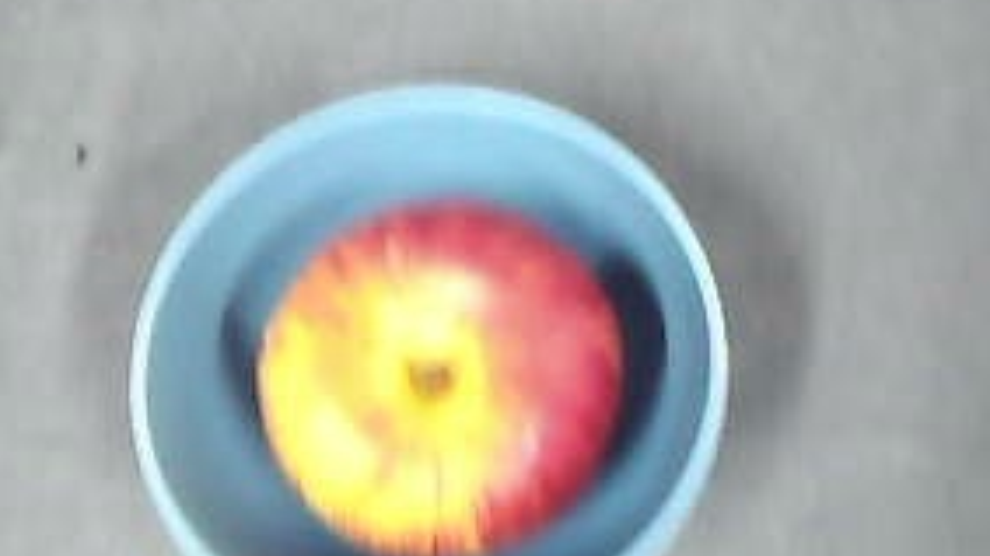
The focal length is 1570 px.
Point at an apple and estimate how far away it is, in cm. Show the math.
Pixel: (442, 361)
Edges: (313, 509), (573, 250)
Apparent size = sqrt((573 - 313)^2 + (509 - 250)^2) = 367 px
True size: about 7.5 cm
Depth = focal length * true size / apparent size = 1570 * 7.5 / 367 = 32.1 cm
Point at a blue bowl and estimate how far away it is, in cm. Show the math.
Pixel: (362, 155)
Edges: (131, 379), (725, 379)
Apparent size = 725 - 131 = 594 px
True size: about 12.1 cm
Depth = focal length * true size / apparent size = 1570 * 12.1 / 594 = 32.0 cm
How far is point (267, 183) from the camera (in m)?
0.345
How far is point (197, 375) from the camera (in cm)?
34.2
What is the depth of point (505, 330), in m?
0.313
